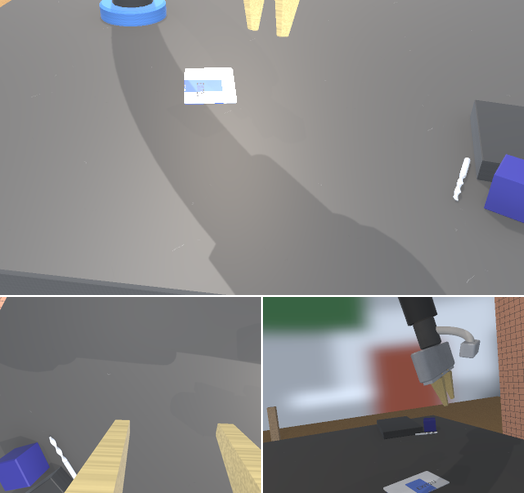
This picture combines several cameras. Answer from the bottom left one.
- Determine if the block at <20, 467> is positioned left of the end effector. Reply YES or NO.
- YES
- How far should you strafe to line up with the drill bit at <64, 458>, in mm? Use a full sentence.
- The lateral move that lines the hand up with the drill bit at <64, 458> is 109 mm to the left.
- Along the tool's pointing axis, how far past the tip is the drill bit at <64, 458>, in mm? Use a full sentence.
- Only counting the approach direction, the drill bit at <64, 458> is forward of the fingertip plane by 105 mm.
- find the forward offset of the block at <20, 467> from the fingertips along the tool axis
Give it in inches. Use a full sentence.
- For the fingertips to be even with the block at <20, 467>, the arm must advance 3.3 in.
